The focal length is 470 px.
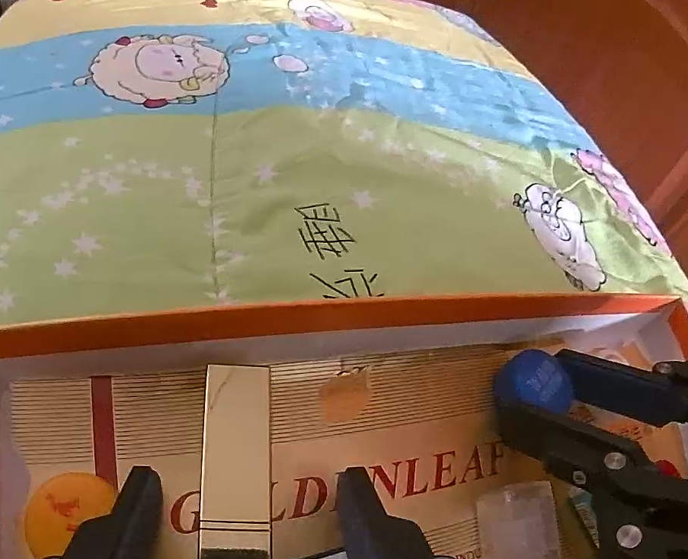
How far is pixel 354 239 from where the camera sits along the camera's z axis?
0.194m

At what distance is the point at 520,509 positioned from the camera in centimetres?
12.0

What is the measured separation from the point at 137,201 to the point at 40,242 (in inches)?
1.72

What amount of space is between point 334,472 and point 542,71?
0.707 metres

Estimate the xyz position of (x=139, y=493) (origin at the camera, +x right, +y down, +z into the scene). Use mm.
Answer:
(-46, 48, 92)

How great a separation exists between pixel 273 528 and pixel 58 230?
0.138 metres

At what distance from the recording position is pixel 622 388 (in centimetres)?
15.0

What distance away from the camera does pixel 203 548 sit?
9.5cm

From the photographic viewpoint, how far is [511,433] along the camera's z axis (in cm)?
15.1

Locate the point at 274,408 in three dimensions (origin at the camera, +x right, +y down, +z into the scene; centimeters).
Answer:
(-2.1, 3.9, 13.7)

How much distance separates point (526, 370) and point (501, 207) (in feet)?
0.360

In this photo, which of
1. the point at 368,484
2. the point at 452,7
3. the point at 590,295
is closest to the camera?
the point at 368,484

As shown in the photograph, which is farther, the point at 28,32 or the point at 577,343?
the point at 28,32

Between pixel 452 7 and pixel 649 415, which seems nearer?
pixel 649 415

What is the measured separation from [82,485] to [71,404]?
0.029 meters

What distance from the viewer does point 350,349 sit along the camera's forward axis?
0.150 m

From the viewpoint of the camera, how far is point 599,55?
539mm

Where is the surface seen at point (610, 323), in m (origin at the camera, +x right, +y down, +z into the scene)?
(0.126, 0.015, 0.194)

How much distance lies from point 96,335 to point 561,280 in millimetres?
210

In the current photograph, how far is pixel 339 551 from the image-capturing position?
0.108m

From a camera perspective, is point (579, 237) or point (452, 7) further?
point (452, 7)

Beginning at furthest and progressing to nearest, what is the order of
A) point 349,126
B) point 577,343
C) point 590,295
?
point 349,126 > point 577,343 > point 590,295

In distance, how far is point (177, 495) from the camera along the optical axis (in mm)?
113
